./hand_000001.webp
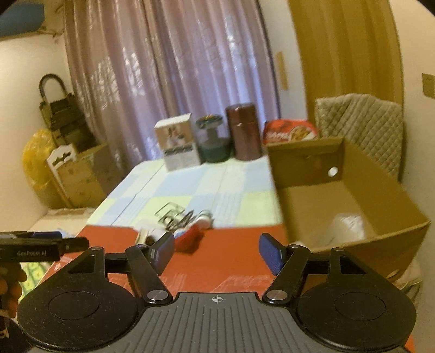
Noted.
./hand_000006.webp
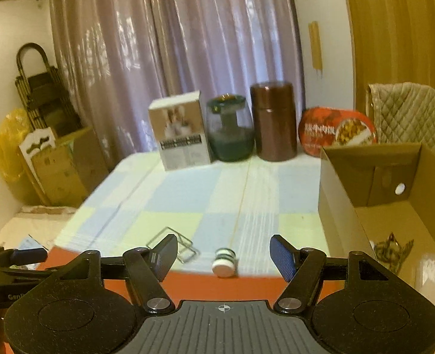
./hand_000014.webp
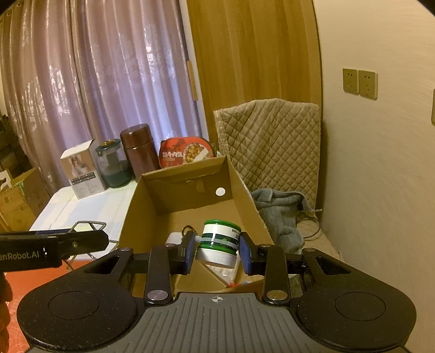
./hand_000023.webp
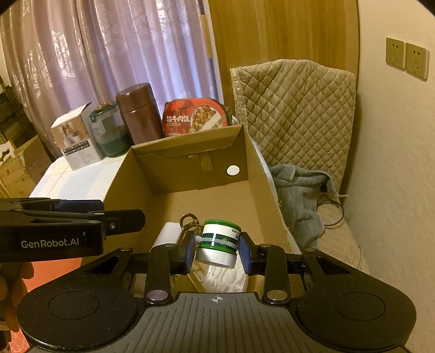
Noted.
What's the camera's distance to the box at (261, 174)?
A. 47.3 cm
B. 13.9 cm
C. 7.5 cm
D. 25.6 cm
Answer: D. 25.6 cm
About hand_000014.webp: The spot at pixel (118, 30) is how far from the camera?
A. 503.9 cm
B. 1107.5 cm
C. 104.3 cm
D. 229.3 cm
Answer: C. 104.3 cm
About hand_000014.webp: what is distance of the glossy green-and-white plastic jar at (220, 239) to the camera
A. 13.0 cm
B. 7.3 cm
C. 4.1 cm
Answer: A. 13.0 cm
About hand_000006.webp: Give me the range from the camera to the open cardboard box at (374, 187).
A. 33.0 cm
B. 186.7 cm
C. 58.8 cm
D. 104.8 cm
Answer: A. 33.0 cm
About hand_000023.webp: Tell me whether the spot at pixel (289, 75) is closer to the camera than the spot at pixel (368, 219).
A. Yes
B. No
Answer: A. Yes
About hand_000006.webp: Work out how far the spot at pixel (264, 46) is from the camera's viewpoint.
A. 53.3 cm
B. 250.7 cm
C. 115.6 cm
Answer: C. 115.6 cm
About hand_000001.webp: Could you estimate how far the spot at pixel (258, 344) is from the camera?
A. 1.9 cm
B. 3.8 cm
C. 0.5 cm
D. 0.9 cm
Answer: B. 3.8 cm
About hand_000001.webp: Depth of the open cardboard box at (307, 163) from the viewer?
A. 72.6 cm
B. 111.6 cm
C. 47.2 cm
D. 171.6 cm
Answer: C. 47.2 cm
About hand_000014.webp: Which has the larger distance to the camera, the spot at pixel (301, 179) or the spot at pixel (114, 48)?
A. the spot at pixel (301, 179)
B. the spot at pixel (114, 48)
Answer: B. the spot at pixel (114, 48)
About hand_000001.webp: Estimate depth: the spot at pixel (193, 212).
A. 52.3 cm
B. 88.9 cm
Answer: A. 52.3 cm
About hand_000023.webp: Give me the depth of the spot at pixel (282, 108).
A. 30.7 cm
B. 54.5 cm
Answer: B. 54.5 cm
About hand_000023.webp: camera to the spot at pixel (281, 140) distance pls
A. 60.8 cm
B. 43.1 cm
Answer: A. 60.8 cm
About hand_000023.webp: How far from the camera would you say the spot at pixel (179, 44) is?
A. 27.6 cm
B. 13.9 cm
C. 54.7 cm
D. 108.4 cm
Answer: D. 108.4 cm
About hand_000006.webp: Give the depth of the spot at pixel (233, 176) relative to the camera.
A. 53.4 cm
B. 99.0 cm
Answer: A. 53.4 cm
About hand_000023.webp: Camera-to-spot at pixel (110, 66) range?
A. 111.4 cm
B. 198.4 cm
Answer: A. 111.4 cm
